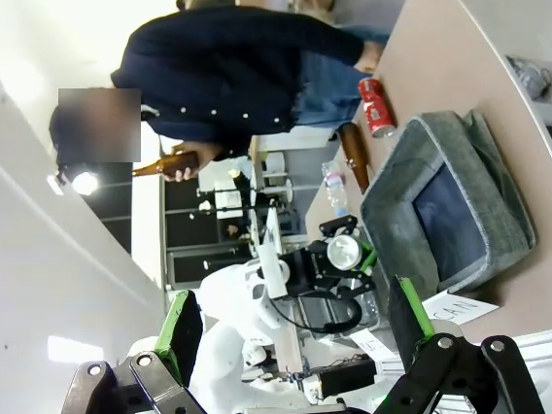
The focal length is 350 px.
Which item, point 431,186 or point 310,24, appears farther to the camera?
point 310,24

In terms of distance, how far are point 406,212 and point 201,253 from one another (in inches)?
192.22

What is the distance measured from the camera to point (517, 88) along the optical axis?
0.32m

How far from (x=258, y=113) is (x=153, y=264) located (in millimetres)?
4455

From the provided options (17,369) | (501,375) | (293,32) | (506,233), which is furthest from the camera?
(17,369)

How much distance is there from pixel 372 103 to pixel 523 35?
872 millimetres

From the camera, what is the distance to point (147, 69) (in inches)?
32.88

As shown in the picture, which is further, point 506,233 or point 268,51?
point 268,51

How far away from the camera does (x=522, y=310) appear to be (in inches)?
13.71

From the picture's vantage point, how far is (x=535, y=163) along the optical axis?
1.016ft

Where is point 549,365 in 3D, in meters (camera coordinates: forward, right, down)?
(0.338, 0.369, 0.211)

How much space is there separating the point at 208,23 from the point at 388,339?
83.9 cm

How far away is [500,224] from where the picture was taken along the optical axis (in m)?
0.32

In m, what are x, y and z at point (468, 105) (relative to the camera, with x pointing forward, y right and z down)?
(0.405, 0.252, -0.134)

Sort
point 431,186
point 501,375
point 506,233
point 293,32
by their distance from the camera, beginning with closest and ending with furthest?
point 501,375 → point 506,233 → point 431,186 → point 293,32

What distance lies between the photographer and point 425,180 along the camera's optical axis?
51.5 cm

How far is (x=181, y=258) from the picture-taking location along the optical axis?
204.60 inches

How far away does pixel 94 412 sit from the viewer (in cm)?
7.5

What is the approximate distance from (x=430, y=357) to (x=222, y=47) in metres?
0.90

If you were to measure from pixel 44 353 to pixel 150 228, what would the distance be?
307.2cm

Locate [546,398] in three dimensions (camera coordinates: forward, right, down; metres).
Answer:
(0.334, 0.380, 0.266)

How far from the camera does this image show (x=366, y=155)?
0.79 m

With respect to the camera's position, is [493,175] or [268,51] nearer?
[493,175]
